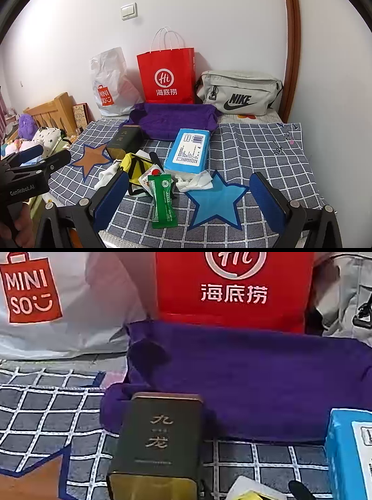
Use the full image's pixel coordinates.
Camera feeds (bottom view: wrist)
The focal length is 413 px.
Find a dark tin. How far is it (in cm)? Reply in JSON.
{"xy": [159, 452], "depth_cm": 36.2}
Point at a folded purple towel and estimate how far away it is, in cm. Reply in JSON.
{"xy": [255, 381], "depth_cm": 56.1}
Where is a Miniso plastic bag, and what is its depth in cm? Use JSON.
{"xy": [37, 254], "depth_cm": 45.8}
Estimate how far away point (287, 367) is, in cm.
59.4
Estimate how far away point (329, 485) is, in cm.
42.0
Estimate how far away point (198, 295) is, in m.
0.592
